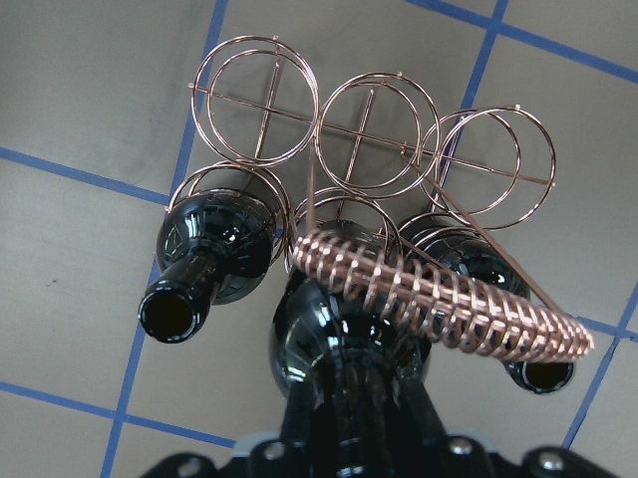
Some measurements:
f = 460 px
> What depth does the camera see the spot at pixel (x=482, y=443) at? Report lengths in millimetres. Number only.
114
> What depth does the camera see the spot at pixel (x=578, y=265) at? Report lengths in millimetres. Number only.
464
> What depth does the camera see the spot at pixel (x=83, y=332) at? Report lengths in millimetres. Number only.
466
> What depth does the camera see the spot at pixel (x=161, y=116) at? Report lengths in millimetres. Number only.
420
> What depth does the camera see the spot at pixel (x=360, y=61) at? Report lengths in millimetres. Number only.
413
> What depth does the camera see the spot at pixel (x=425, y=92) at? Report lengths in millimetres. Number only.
416
